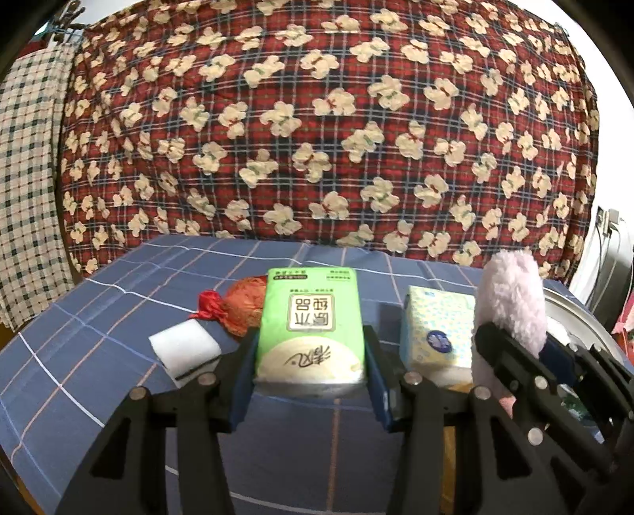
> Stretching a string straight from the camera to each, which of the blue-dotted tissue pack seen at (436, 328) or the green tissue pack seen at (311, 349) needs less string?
The green tissue pack.
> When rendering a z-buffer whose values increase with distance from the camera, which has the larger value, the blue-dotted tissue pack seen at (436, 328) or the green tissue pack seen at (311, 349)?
The blue-dotted tissue pack.
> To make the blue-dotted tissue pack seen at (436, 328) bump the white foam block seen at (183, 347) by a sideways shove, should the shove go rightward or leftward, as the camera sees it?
Leftward.
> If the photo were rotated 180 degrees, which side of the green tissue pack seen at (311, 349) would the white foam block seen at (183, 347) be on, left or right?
Right.
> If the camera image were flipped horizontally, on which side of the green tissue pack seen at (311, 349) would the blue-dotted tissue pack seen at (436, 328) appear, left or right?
Left.
